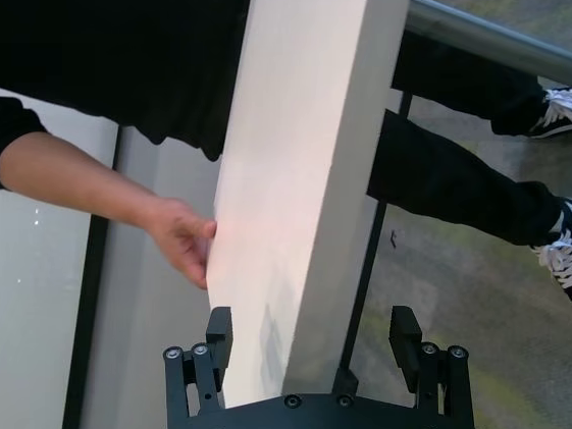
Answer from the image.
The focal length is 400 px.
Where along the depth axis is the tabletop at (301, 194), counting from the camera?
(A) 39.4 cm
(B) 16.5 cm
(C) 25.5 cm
(B) 16.5 cm
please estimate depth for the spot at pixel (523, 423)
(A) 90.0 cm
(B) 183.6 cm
(A) 90.0 cm
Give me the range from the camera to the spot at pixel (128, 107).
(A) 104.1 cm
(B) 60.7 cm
(B) 60.7 cm
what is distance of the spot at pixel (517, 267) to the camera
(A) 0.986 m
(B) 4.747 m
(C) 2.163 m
(A) 0.986 m
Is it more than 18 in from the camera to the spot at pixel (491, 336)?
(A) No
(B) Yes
(B) Yes
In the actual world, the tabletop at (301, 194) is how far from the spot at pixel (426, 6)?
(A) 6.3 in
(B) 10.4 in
(B) 10.4 in
